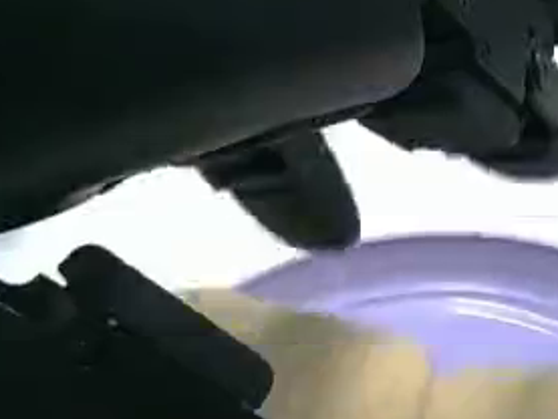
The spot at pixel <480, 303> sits 11.5 in from the camera.
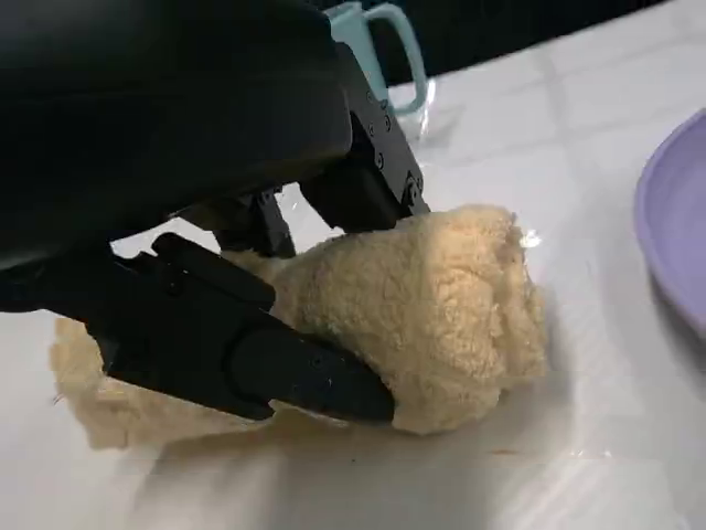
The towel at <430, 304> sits 4.4 in from the camera.
